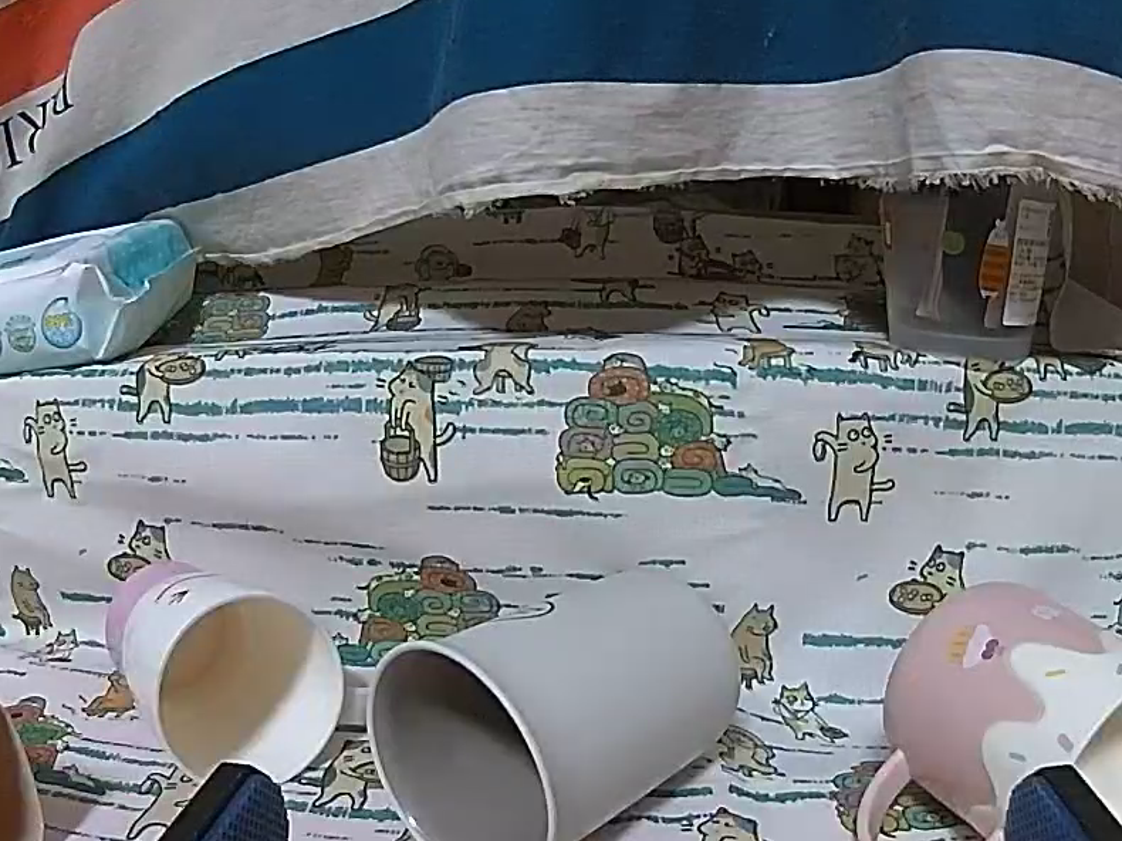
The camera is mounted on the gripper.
From the camera's view, which of the two is not the leftmost: the white cup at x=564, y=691 or the pink mug?
A) the white cup
B) the pink mug
B

If the arm adds an item to the left end of the row formed by the pink mug and the white cup, which one does it go next to, the white cup or the pink mug?
A) the white cup
B) the pink mug
A

